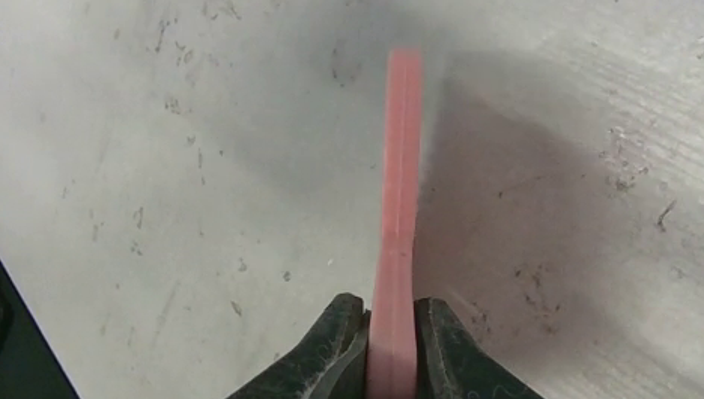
* **farther item, pixel (489,309) vs pixel (47,288):** pixel (47,288)
* **pixel (698,331) distance from lens:** 206 mm
* **estimated depth of pixel (241,184):** 379 mm
* **distance from pixel (119,158) to pixel (489,309):** 316 mm
